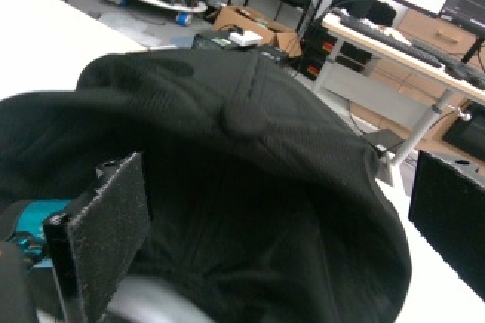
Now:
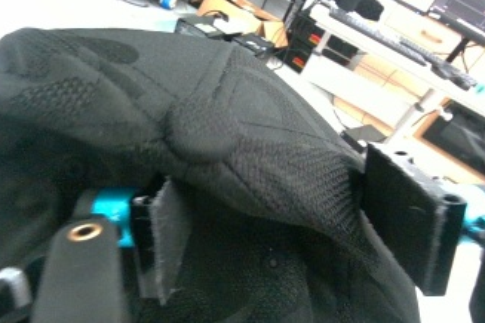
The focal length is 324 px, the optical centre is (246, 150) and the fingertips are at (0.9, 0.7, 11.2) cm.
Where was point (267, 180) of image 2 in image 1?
[287, 151]
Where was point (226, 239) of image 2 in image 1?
[256, 199]
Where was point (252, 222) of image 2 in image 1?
[276, 186]
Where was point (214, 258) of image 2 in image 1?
[249, 213]
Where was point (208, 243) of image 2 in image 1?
[244, 203]
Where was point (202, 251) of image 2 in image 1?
[239, 209]
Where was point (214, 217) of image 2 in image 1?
[250, 182]
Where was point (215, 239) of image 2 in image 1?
[248, 200]
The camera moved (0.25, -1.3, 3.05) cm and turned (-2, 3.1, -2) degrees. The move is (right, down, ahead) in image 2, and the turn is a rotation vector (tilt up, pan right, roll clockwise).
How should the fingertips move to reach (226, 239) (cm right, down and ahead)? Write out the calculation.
In image 1: (256, 199)
Lens distortion: small
Without the rotation = (256, 199) rotated by (2, -3.1, 2) degrees = (237, 187)
Parallax in y = 187 - 239 = -52 px
Pixels from centre = 187 - 150 = 37 px
Depth = (focal length × move down - pixels from centre × move ahead) / parallax = (324 × (-1.3) - 37 × 3.05) / (-52) = (-421.2 - 112.85) / (-52) = -534.05 / (-52) = 10.3 cm
Right of the camera = (x - centre x) × depth / focal length = (226 - 246) × 10.3 / 324 = -0.6 cm
Down from the camera = (y - centre y) × depth / focal length = (239 - 150) × 10.3 / 324 = 2.8 cm
From the fingertips = (right, down, depth) - fingertips = (-0.6, 2.8, 10.3) - (0.9, 0.7, 11.2) = (-1.5, 2.1, -0.9) cm
Is that point where the fingertips would close? no
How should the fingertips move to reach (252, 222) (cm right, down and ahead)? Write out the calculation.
In image 1: (276, 186)
Lens distortion: small
Without the rotation = (276, 186) rotated by (2, -3.1, 2) degrees = (257, 175)
Parallax in y = 175 - 222 = -47 px
Pixels from centre = 175 - 150 = 25 px
Depth = (focal length × move down - pixels from centre × move ahead) / parallax = (324 × (-1.3) - 25 × 3.05) / (-47) = (-421.2 - 76.25) / (-47) = -497.45 / (-47) = 10.6 cm
Right of the camera = (x - centre x) × depth / focal length = (252 - 246) × 10.6 / 324 = 0.2 cm
Down from the camera = (y - centre y) × depth / focal length = (222 - 150) × 10.6 / 324 = 2.4 cm
From the fingertips = (right, down, depth) - fingertips = (0.2, 2.4, 10.6) - (0.9, 0.7, 11.2) = (-0.7, 1.7, -0.6) cm
Is that point where the fingertips would close? maybe
